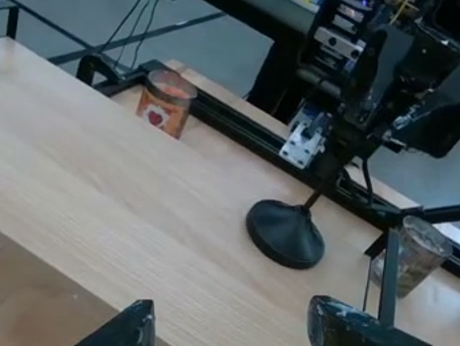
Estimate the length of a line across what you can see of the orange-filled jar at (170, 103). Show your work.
Actual size ≈ 6.9 cm
Edge pixels: (142, 92), (188, 110)
Apparent size = √((188 - 142)² + (110 - 92)²) = 49 px
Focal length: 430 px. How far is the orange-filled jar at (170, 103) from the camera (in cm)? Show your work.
Distance from the camera = focal length × actual size / apparent size = 430 × 6.9 / 49 = 60.6 cm
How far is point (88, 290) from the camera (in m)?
0.243
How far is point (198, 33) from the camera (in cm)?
329.8
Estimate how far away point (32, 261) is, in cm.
24.8
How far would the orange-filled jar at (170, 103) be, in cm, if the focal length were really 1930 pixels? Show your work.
Distance from the camera = focal length × actual size / apparent size = 1930 × 6.9 / 49 = 271.8 cm
